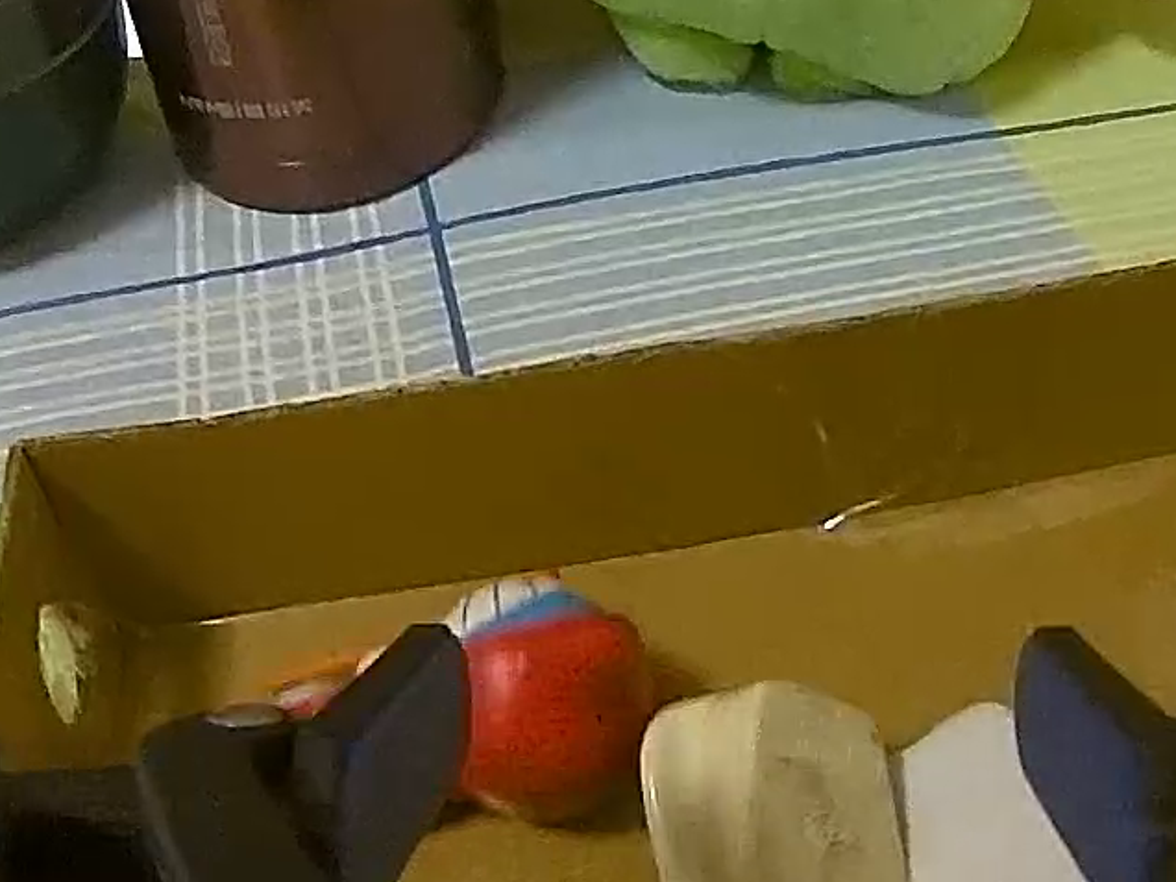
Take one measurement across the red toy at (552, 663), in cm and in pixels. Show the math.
Actual size ≈ 4.4 cm
Edge pixels: (546, 579), (564, 821)
Size in pixels = sqrt((564 - 546)^2 + (821 - 579)^2) = 243 px
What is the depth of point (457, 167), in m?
0.40
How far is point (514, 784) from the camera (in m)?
0.23
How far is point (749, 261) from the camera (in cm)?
37.2
